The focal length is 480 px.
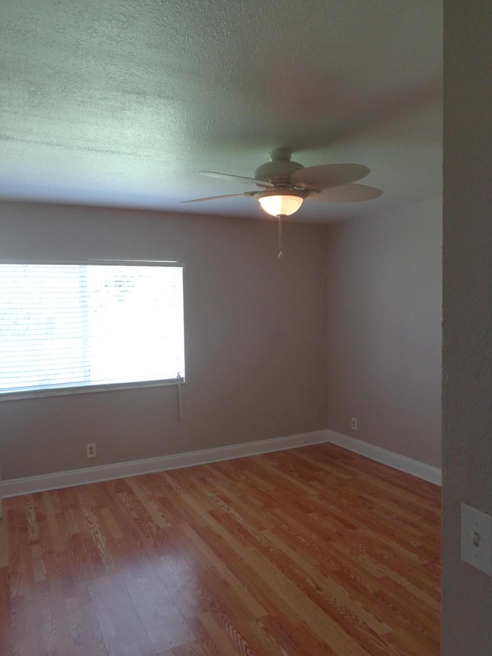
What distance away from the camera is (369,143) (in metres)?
2.65

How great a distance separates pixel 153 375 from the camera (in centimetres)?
459

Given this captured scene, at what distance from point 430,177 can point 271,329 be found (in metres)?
2.32

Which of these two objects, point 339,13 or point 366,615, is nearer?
point 339,13

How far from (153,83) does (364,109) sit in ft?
3.13

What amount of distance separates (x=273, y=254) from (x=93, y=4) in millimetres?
3802

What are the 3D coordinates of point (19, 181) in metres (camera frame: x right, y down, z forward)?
(-1.58, -1.02, 3.37)

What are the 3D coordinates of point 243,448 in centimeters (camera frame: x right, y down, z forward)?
(-3, 126, 503)

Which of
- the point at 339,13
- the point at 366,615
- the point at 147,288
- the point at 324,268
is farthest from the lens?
the point at 324,268

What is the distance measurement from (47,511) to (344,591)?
234 cm

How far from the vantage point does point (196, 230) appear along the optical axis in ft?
15.5

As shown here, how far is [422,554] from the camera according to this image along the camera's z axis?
298 centimetres

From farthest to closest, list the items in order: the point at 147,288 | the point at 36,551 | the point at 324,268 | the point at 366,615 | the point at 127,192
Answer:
the point at 324,268 → the point at 147,288 → the point at 127,192 → the point at 36,551 → the point at 366,615

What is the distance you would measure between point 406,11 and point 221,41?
584 millimetres

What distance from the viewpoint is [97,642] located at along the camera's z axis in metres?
2.25

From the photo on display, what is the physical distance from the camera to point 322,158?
2.87 meters

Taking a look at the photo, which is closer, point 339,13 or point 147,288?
point 339,13

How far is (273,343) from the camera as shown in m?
5.17

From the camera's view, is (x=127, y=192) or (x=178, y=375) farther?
(x=178, y=375)

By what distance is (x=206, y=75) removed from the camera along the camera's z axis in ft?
6.00

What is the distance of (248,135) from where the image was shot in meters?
2.47

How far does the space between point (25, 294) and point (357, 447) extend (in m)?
3.55

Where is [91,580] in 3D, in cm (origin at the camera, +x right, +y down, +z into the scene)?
(-89, 145, 277)
